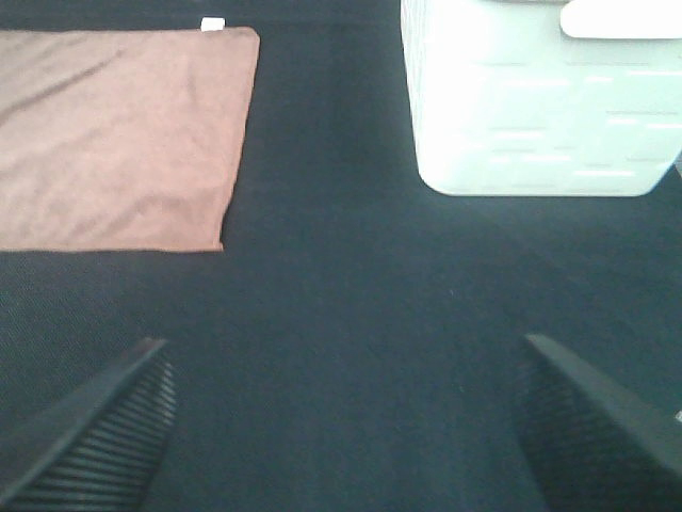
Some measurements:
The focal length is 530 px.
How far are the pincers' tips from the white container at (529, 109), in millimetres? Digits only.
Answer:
287
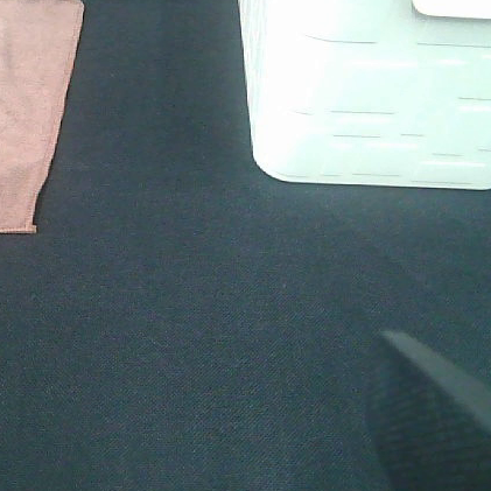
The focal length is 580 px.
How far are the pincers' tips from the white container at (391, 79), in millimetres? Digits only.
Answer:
287
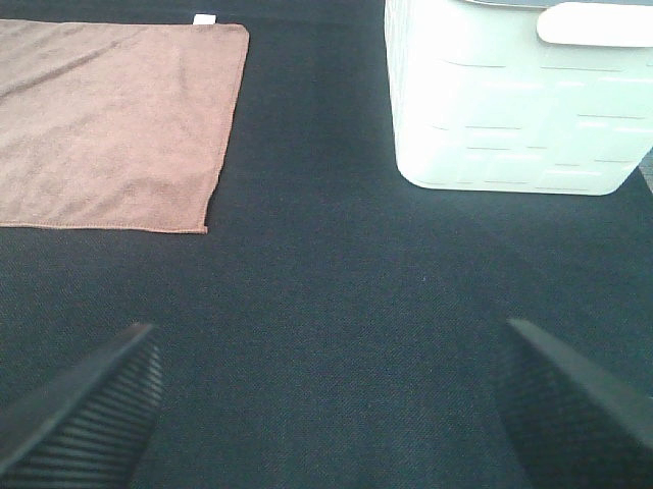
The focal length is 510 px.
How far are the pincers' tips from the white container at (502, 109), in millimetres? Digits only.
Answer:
289
